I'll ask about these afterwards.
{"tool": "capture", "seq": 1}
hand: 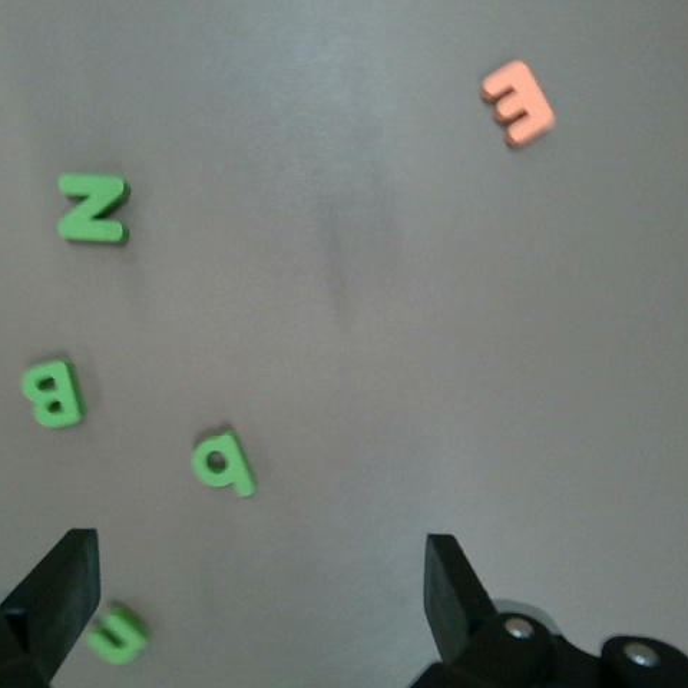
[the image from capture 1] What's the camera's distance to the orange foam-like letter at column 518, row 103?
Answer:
9.6 inches
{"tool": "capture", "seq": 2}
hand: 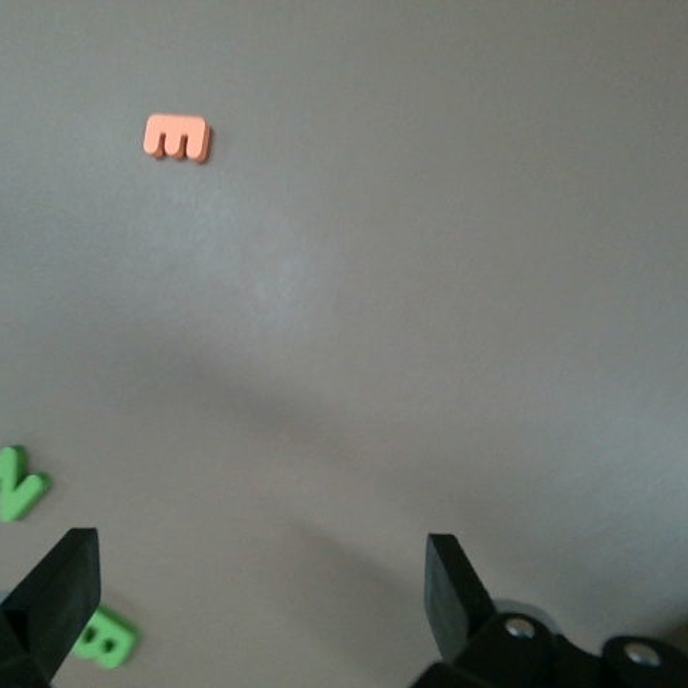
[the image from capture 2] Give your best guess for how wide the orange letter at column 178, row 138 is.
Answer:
0.9 inches
